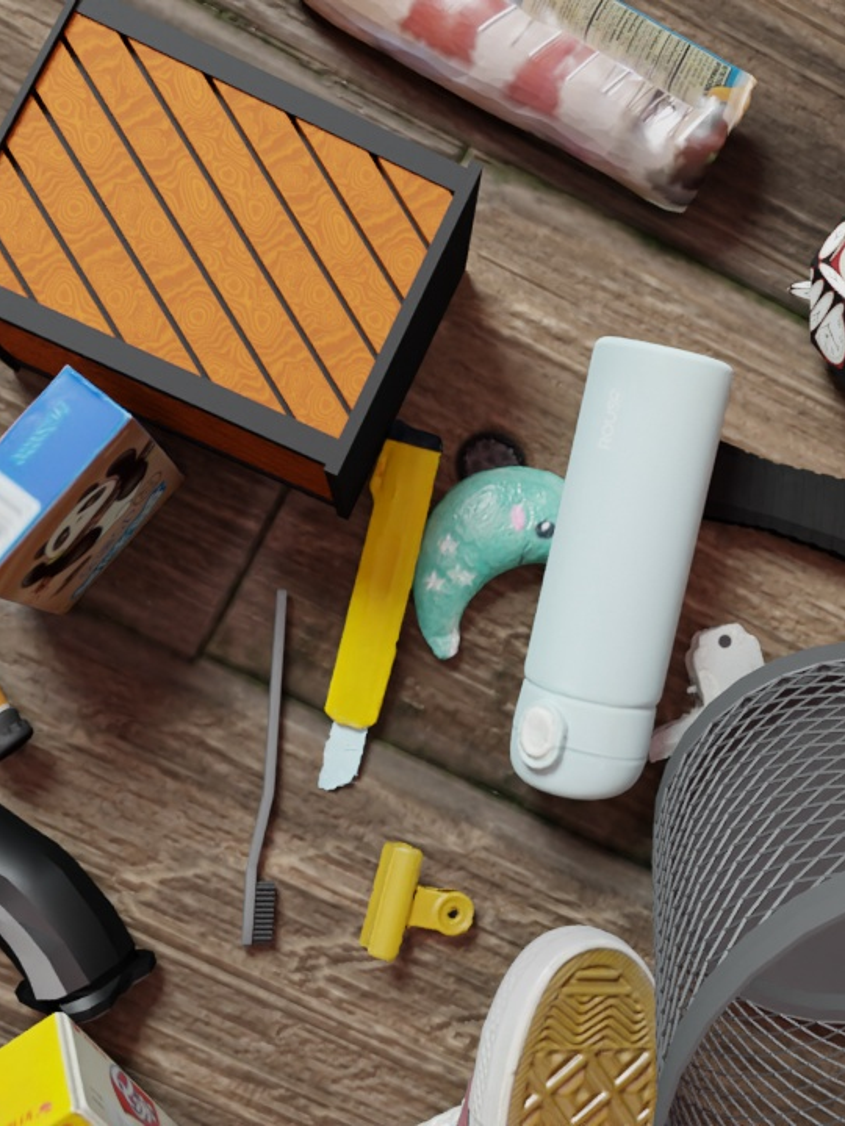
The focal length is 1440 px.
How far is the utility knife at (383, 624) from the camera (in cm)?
67.7
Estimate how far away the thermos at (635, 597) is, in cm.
65.9
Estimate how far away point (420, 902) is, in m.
0.650
